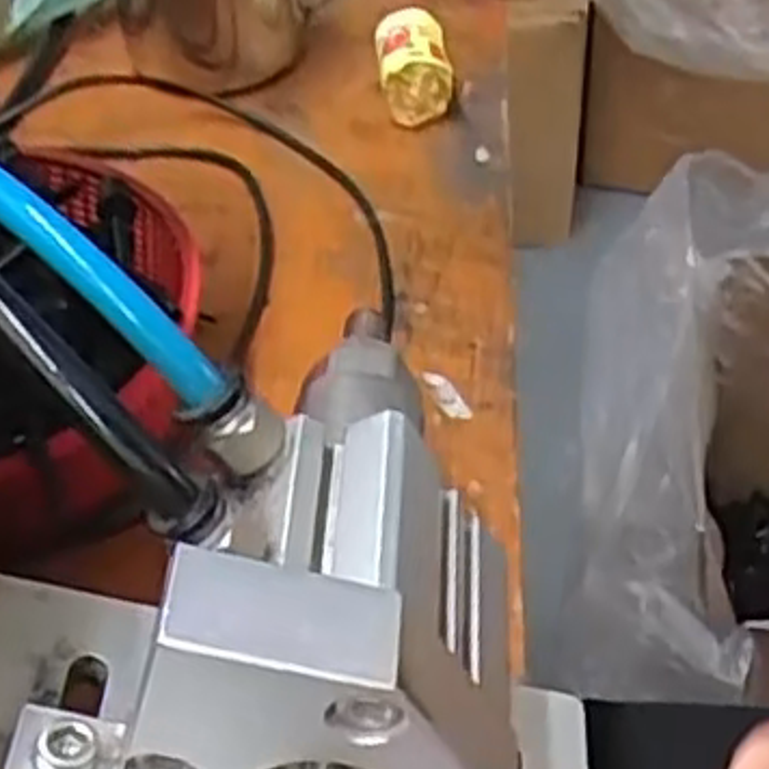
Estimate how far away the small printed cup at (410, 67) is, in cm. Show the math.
Edges: (396, 10), (428, 124)
True size ≈ 4.3 cm
Size in the image = sqrt((428 - 396)^2 + (124 - 10)^2) = 118 px
Focal length ≈ 1290 px
Depth = focal length * true size / size in the image = 1290 * 4.3 / 118 = 47.0 cm
